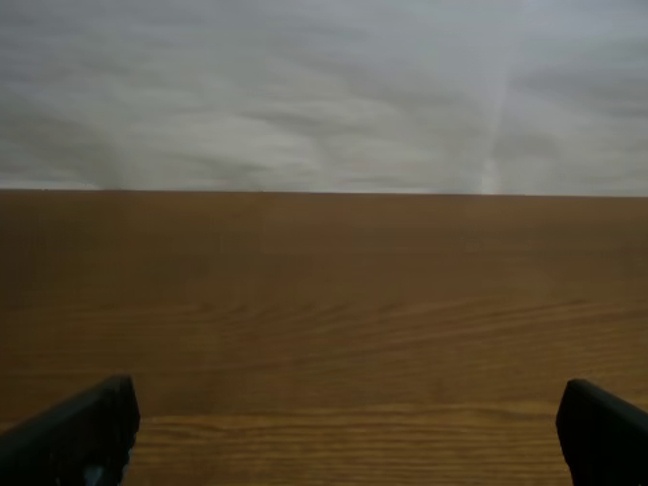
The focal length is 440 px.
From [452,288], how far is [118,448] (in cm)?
38.5

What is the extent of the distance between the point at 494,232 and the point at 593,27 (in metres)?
0.29

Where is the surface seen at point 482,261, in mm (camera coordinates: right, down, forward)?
(180, 21, 486)

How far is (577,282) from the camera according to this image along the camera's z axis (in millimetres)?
452

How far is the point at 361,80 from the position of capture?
566 millimetres

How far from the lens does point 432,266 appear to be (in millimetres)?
473

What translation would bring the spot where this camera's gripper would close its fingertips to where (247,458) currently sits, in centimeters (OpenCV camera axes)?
(-5.2, 10.0, 18.0)

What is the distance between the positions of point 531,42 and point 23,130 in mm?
668

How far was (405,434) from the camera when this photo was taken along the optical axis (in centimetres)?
29.2

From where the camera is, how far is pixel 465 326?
38.8cm

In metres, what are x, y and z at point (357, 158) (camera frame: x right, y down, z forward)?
(0.048, -0.120, 0.621)

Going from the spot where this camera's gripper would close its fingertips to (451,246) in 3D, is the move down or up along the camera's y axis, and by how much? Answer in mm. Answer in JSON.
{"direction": "up", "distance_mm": 32}

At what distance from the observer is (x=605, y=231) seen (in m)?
0.55

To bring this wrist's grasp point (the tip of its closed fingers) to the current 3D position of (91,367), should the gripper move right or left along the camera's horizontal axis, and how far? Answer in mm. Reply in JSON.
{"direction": "left", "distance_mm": 182}

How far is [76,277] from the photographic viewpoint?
0.44 m

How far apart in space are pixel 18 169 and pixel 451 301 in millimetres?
595

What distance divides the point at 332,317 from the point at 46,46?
0.48 metres

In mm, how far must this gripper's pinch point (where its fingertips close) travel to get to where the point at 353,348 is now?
271

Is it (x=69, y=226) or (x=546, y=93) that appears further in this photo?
(x=546, y=93)

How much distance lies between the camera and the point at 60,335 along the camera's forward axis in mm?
372

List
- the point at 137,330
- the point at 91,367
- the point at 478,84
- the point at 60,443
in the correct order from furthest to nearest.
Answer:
the point at 478,84, the point at 137,330, the point at 91,367, the point at 60,443

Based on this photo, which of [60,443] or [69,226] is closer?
[60,443]

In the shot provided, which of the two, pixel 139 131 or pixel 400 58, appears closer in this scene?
pixel 400 58

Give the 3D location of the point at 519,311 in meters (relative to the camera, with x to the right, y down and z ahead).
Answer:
(0.187, 0.065, 0.409)

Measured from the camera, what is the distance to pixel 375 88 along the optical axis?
0.57m

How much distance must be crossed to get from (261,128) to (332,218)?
157 millimetres

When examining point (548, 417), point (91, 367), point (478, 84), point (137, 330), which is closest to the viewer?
point (548, 417)
